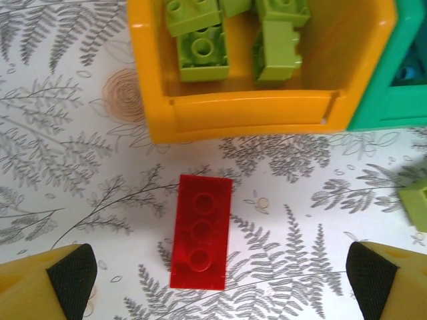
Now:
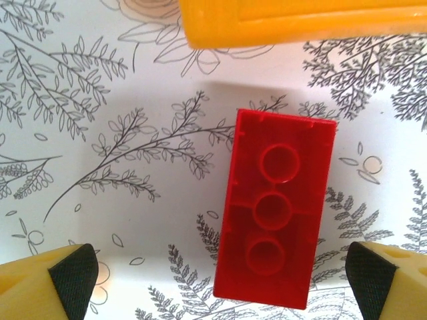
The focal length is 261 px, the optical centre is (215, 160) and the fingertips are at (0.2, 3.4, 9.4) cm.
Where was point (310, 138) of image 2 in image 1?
[220, 188]
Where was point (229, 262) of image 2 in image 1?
[179, 265]
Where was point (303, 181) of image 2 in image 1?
[218, 212]
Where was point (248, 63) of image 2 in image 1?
[187, 146]
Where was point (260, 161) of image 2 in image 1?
[193, 203]
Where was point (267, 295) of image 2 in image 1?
[202, 283]
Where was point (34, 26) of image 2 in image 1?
[52, 126]
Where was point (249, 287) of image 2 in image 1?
[191, 280]
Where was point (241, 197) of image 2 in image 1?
[183, 225]
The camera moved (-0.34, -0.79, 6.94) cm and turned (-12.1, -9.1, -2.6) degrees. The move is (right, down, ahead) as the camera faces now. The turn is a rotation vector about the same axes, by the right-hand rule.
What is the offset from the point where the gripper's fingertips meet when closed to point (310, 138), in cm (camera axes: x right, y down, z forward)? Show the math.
Same point in image 1: (220, 188)
Lens distortion: small
With the camera's turn undone = (220, 188) rotated by (12.1, 9.1, 2.6) degrees = (262, 134)
Disparity in x = 262 - 310 = -48 px
Pixels from centre = 262 - 215 = 47 px
Depth = (focal length · move right - pixels from centre · move ahead) / disparity = (261 · (-0.34) - 47 · 6.94) / (-48) = (-88.74 - 326.18) / (-48) = -414.92 / (-48) = 8.6 cm
Right of the camera = (x - centre x) · depth / focal length = (310 - 215) · 8.6 / 261 = 3.1 cm
Down from the camera = (y - centre y) · depth / focal length = (138 - 160) · 8.6 / 261 = -0.7 cm
From the fingertips = (right, down, depth) - fingertips = (3.1, -0.7, 8.6) - (0.2, 3.4, 9.4) = (2.9, -4.1, -0.8) cm
Between the fingers? no
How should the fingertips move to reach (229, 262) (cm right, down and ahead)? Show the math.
Same point in image 1: (179, 265)
Lens distortion: small
With the camera's turn undone = (179, 265) rotated by (12.1, 9.1, 2.6) degrees = (218, 204)
Disparity in y = 204 - 262 = -58 px
Pixels from centre = 204 - 160 = 44 px
Depth = (focal length · move down - pixels from centre · move ahead) / disparity = (261 · (-0.79) - 44 · 6.94) / (-58) = (-206.19 - 305.36) / (-58) = -511.55 / (-58) = 8.8 cm
Right of the camera = (x - centre x) · depth / focal length = (229 - 215) · 8.8 / 261 = 0.5 cm
Down from the camera = (y - centre y) · depth / focal length = (262 - 160) · 8.8 / 261 = 3.4 cm
From the fingertips = (right, down, depth) - fingertips = (0.5, 3.4, 8.8) - (0.2, 3.4, 9.4) = (0.3, 0.0, -0.6) cm
Between the fingers? yes
